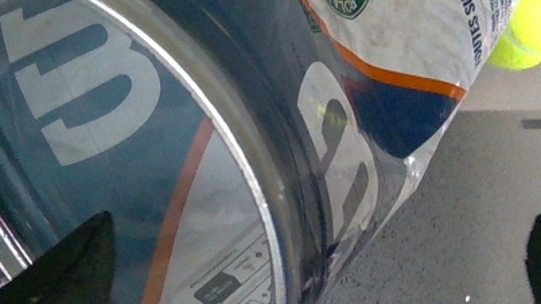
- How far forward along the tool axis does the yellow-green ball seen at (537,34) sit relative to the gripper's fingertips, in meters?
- ~0.236 m
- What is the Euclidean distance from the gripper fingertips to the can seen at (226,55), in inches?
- ~1.8 in
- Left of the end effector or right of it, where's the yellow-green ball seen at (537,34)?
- right
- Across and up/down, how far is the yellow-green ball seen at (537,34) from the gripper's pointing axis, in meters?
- 0.159 m to the right and 0.048 m down
